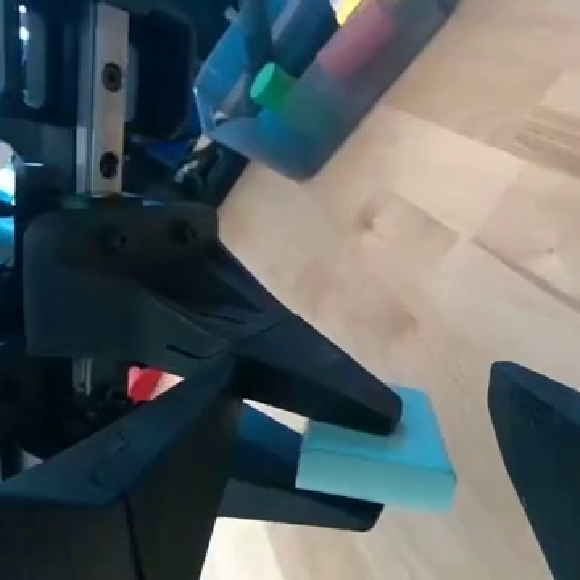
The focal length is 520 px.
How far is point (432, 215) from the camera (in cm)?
28.7
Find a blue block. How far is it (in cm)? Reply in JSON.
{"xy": [390, 469], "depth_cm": 10.1}
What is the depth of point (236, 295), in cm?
12.9
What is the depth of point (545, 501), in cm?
8.8
